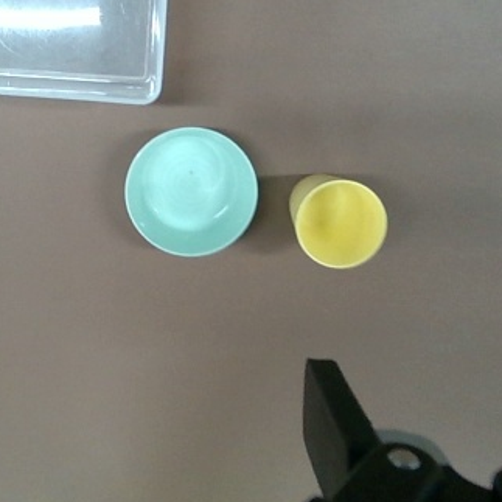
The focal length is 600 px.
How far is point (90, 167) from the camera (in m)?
0.587
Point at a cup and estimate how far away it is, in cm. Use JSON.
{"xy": [338, 221], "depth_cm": 57.2}
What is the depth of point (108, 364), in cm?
62.3
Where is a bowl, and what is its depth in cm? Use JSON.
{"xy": [191, 191], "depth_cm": 59.1}
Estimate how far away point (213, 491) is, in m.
0.650
